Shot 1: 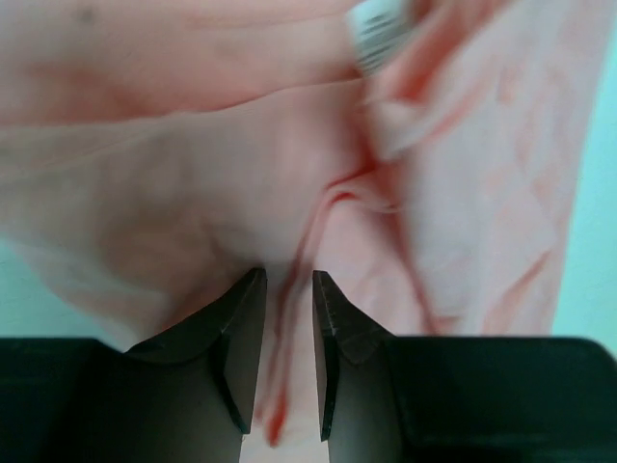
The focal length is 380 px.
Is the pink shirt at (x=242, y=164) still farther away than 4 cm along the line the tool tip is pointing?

no

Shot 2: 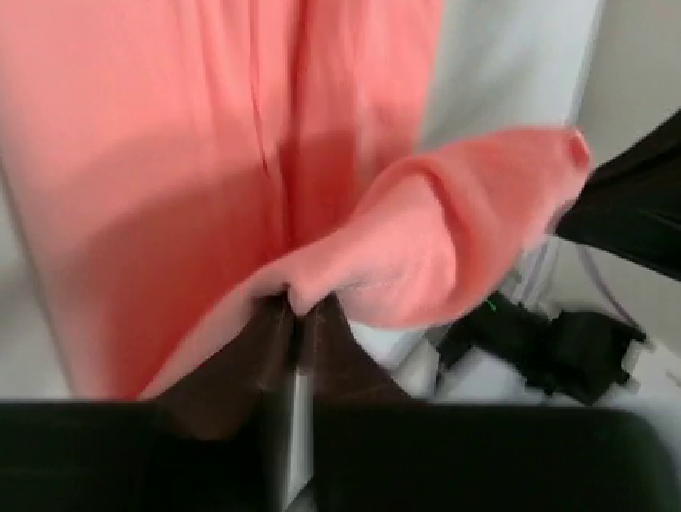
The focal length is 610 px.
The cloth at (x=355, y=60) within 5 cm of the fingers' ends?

no

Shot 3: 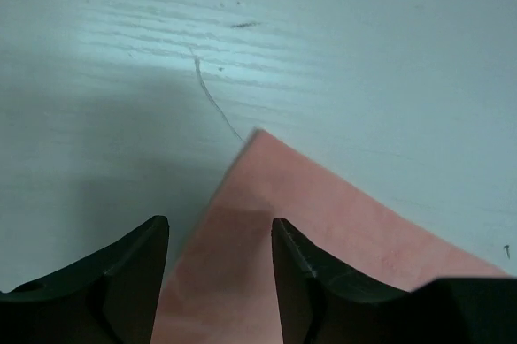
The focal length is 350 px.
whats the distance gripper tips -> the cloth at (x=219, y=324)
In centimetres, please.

6.3 cm

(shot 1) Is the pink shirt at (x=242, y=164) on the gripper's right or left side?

left

